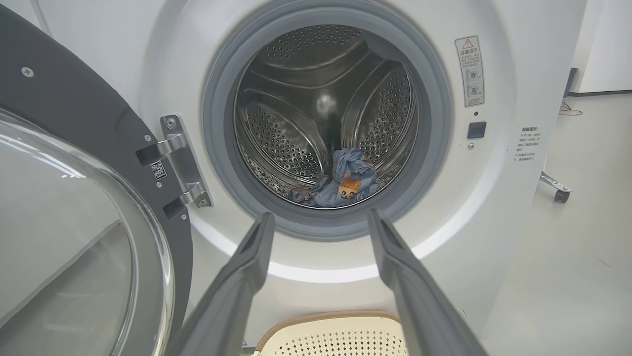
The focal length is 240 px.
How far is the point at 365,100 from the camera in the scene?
0.613 metres

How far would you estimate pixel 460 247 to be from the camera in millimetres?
375

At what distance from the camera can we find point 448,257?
0.385m

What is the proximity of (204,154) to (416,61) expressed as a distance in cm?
29.5

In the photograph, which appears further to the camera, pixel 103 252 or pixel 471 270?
pixel 471 270

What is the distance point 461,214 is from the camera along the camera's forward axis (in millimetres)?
357

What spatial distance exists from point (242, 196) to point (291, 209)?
89 millimetres

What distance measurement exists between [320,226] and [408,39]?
0.910ft

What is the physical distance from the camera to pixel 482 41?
10.14 inches

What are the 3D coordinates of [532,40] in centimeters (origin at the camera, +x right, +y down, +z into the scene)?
(23.0, -15.9, 24.2)

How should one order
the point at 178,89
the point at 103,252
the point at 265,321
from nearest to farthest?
1. the point at 103,252
2. the point at 178,89
3. the point at 265,321

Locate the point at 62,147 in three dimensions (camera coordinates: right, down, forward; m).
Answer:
(-0.173, -0.029, 0.155)

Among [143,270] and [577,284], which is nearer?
[143,270]

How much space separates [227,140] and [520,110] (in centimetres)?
37.0

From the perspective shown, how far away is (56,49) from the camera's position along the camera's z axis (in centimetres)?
18.3

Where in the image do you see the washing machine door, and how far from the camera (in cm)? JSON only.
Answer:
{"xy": [74, 198], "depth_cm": 18.6}

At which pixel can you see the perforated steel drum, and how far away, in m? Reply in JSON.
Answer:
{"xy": [296, 124], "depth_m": 0.658}

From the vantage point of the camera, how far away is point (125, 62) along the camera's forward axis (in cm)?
26.8

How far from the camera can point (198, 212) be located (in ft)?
1.241
